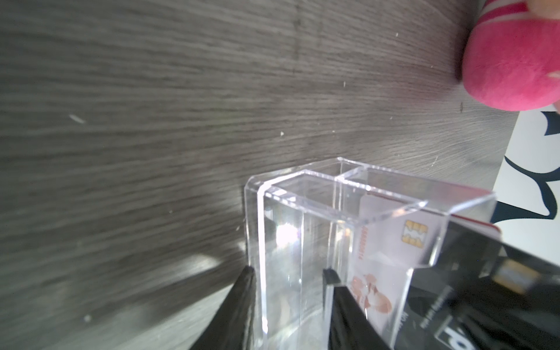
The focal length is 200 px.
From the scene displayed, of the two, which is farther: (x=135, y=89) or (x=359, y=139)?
(x=359, y=139)

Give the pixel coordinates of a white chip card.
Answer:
(394,242)

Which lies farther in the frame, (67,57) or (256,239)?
(256,239)

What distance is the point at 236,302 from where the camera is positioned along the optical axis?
0.230 ft

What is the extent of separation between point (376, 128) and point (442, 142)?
122 millimetres

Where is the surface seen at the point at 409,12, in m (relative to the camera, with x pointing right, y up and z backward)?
(0.076, 0.090, -0.120)

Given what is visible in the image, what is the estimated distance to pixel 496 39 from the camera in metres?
0.141

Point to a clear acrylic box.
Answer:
(302, 212)

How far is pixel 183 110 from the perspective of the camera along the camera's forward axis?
6.8 centimetres

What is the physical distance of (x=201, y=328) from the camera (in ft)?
0.315

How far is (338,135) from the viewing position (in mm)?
113

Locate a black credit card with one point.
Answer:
(485, 288)

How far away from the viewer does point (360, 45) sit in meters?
0.105

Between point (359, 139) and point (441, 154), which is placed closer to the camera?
point (359, 139)

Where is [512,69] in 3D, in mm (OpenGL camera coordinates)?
(163, 66, -139)

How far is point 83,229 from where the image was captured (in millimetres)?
62

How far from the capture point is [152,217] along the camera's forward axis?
0.072 m

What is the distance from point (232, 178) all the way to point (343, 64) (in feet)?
0.256

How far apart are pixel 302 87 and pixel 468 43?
17.6 cm

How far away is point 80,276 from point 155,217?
0.087 feet
